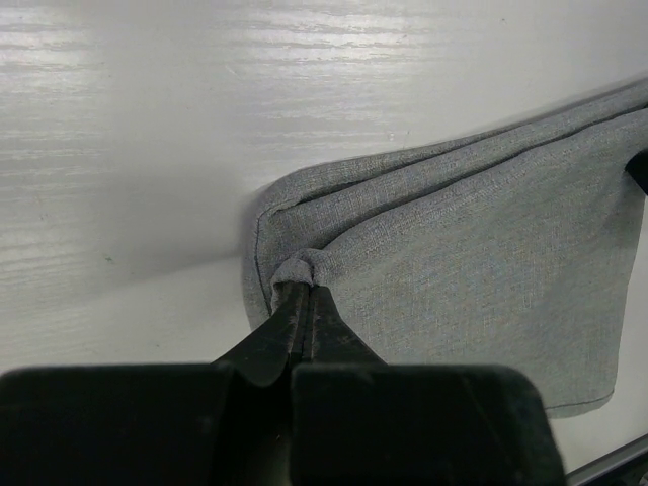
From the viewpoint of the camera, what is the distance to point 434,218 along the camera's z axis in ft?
0.593

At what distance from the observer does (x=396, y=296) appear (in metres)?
0.200

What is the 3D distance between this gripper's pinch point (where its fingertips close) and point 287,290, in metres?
0.009

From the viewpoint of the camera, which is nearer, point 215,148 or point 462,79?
point 215,148

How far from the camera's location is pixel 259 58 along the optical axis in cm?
13.5

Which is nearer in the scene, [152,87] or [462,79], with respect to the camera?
[152,87]

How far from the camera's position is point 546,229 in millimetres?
223

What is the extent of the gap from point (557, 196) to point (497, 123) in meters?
0.060

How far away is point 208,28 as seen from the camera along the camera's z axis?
126mm

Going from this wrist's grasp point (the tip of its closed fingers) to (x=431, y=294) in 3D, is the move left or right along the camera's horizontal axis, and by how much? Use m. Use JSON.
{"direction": "right", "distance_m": 0.061}

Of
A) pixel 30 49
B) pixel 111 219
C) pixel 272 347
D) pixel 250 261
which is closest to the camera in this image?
pixel 272 347

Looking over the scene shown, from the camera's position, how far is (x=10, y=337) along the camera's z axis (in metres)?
0.142

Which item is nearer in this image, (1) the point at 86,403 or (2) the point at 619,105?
(1) the point at 86,403

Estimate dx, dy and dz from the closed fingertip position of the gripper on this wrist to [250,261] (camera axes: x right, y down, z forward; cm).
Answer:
(-2.6, -1.1, 1.5)

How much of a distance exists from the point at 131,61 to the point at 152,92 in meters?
0.010

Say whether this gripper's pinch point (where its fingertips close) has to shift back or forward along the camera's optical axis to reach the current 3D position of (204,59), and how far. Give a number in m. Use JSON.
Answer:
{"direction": "back", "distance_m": 0.021}

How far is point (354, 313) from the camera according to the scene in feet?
0.631

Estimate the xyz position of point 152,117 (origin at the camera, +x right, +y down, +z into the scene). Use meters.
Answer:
(-0.058, -0.043, 0.130)

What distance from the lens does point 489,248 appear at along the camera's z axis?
21.1 centimetres

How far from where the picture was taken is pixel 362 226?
169mm

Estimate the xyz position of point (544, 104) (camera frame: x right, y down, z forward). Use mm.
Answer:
(107, -71, 194)

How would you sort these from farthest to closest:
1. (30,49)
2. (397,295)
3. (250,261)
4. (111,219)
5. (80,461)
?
(397,295), (250,261), (111,219), (30,49), (80,461)

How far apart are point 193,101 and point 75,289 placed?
8.0cm

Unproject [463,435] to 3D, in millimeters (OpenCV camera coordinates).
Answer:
(11, 15, 30)

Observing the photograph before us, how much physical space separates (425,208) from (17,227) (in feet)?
0.505

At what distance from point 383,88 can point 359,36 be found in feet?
0.070

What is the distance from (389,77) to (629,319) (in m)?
0.310
